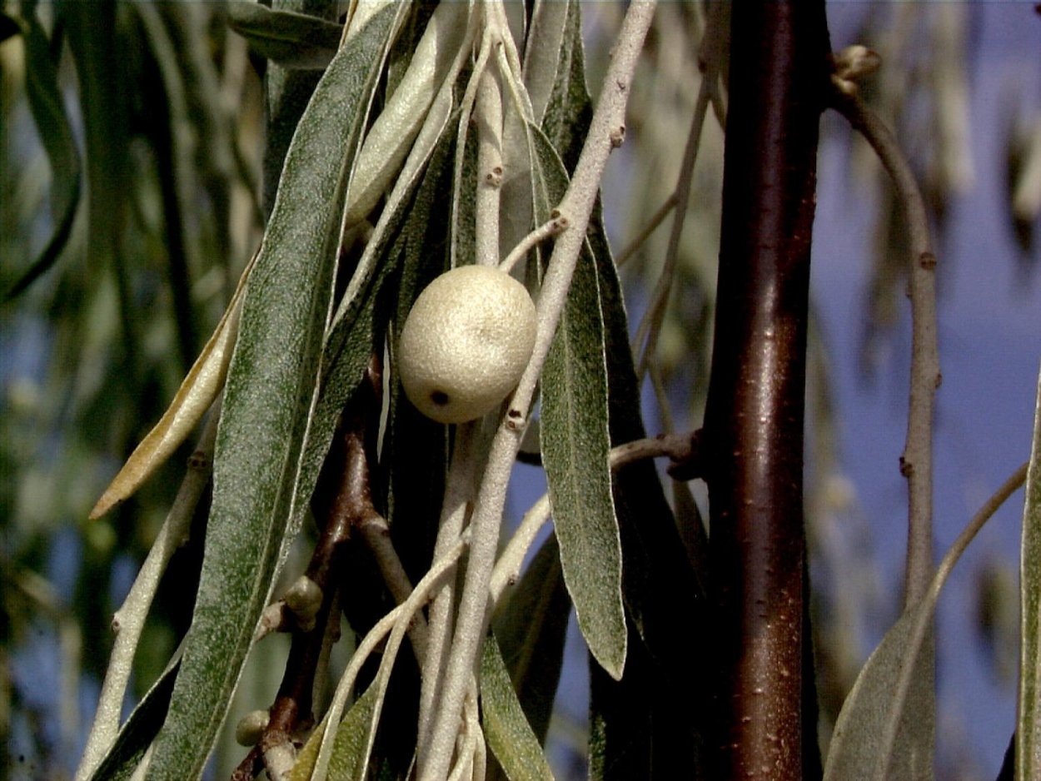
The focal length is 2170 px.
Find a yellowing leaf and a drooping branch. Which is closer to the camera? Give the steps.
Yellowing leaf: pixel (179, 407), depth ≈ 17.5 cm
Drooping branch: pixel (918, 335), depth ≈ 20.5 cm
Compare the depths: 17.5 < 20.5
Closer: yellowing leaf
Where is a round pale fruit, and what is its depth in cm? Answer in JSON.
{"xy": [466, 343], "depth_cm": 16.0}
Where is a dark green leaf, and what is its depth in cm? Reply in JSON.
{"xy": [581, 440], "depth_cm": 18.0}
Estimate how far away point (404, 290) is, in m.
0.186
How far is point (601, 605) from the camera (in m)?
0.171
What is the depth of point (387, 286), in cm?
18.8
